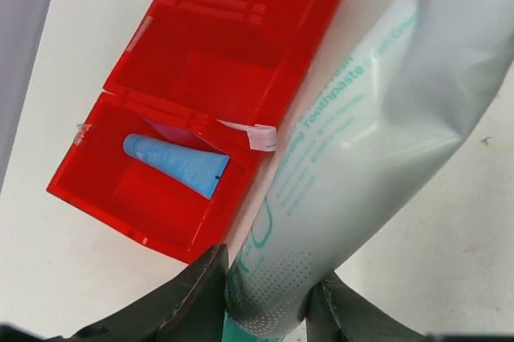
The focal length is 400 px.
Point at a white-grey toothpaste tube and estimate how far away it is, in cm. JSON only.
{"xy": [409, 93], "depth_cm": 8.2}
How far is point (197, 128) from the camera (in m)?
0.369
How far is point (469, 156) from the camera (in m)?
0.363
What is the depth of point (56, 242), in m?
0.482
